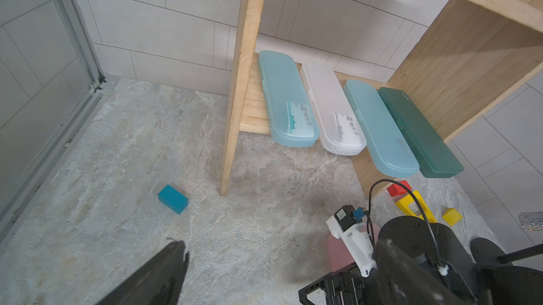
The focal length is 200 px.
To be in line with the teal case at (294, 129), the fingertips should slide 0.02m to the right.
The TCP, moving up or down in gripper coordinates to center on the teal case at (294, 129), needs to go 0.03m down.
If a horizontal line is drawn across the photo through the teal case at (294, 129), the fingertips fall below it.
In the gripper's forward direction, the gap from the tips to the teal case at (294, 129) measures 0.19m.
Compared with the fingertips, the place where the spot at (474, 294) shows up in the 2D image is lower.
